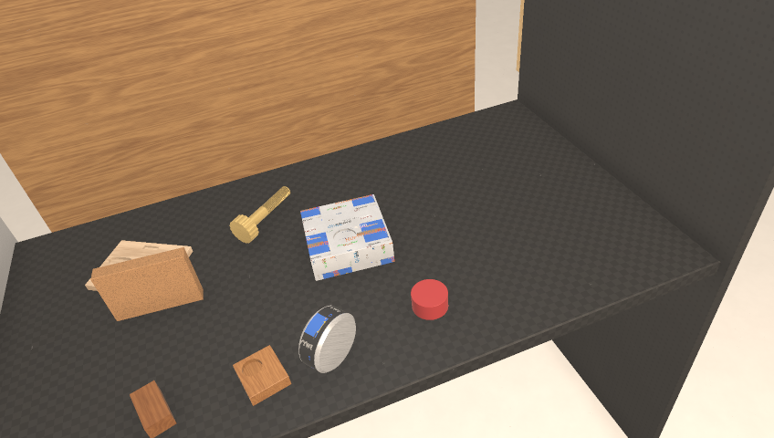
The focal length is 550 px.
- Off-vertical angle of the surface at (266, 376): 90 deg
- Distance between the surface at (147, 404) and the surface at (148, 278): 0.19 m
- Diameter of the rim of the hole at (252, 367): 0.03 m
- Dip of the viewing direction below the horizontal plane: 40 deg
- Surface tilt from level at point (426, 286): 0 deg
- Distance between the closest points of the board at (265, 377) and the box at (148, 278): 0.16 m
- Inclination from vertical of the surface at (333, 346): 0 deg
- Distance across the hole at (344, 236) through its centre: 0.04 m
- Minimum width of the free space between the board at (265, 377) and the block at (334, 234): 0.14 m
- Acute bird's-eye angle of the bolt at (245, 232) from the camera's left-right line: 60 deg
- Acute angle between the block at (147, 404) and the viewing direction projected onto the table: 32 deg
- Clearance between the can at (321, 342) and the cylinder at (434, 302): 0.09 m
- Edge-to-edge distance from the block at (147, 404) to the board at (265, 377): 0.09 m
